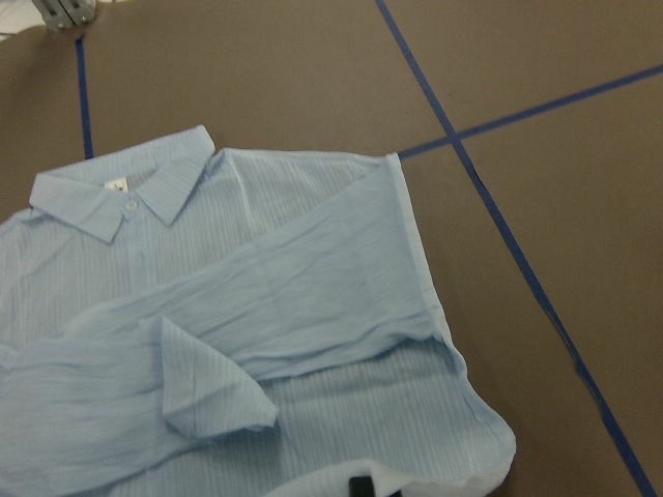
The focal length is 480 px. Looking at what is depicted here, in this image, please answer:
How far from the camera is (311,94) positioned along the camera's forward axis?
1.852 feet

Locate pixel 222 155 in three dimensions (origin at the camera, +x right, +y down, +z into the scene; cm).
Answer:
(-12.4, -10.2, 53.5)

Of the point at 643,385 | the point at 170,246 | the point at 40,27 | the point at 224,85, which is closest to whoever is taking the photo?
the point at 643,385

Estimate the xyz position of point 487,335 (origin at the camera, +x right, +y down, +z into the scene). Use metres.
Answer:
(0.134, 0.077, 0.415)

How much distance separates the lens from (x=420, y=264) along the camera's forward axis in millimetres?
445

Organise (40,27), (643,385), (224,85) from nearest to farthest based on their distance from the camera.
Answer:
(643,385) → (224,85) → (40,27)

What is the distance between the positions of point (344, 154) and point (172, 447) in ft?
1.074

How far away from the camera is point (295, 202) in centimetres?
49.7

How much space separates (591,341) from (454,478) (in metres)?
0.163

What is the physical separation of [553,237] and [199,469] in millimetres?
373

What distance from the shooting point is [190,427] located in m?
0.408

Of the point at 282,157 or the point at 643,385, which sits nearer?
the point at 643,385

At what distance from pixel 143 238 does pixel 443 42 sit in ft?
1.359

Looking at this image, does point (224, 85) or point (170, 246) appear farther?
point (224, 85)

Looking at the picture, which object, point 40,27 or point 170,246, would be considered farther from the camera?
point 40,27

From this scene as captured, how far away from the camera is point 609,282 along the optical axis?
0.423 meters

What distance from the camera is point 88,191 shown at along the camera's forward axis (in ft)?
1.752

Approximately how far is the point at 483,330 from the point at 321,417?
15.7 cm

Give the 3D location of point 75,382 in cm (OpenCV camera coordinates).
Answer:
(-23.4, 12.3, 43.5)

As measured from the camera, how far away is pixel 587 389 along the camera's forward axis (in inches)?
15.17

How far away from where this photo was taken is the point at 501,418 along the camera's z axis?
378 mm

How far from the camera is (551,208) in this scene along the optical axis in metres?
0.462

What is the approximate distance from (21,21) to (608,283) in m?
0.849
